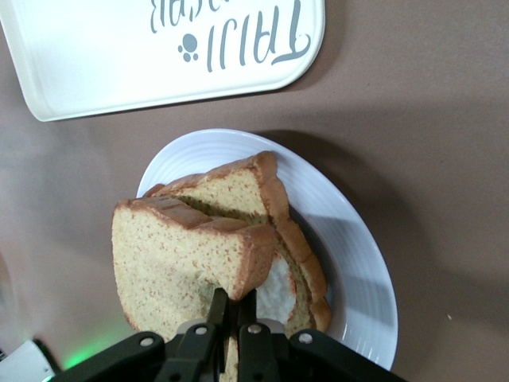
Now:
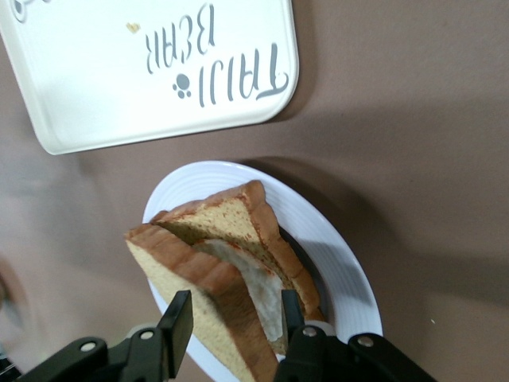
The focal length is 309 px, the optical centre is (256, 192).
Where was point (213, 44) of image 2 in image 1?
[227, 1]
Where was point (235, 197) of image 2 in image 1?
[245, 168]
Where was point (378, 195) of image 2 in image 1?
[401, 176]
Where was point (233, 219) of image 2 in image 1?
[239, 193]
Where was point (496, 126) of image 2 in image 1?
out of view
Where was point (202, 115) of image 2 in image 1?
[209, 81]
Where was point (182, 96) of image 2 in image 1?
[188, 59]
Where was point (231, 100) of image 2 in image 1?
[243, 65]
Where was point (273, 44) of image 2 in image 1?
[297, 1]
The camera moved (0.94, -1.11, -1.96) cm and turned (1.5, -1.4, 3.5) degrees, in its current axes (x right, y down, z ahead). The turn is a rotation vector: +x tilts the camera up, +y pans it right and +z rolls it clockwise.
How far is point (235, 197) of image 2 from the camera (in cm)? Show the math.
Match in image 1: (245, 168)
Lens distortion: small
Without the rotation = (245, 168) rotated by (-1.5, 1.4, -3.5) degrees = (251, 177)
Disparity in y = 177 - 197 = -20 px
Pixels from centre = 177 - 192 = -15 px
Depth = (focal length * move down - pixels from centre * move ahead) / disparity = (309 * (-1.11) - (-15) * (-1.96)) / (-20) = (-342.99 - 29.4) / (-20) = -372.39 / (-20) = 18.6 cm
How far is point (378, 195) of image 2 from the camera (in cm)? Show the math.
Match in image 1: (401, 176)
Lens distortion: small
Without the rotation = (401, 176) rotated by (-1.5, 1.4, -3.5) degrees = (409, 175)
Disparity in x = 409 - 378 = 31 px
Pixels from centre = 409 - 256 = 153 px
Depth = (focal length * move right - pixels from centre * move ahead) / disparity = (309 * 0.94 - 153 * (-1.96)) / 31 = (290.46 - (-299.88)) / 31 = 590.34 / 31 = 19.0 cm
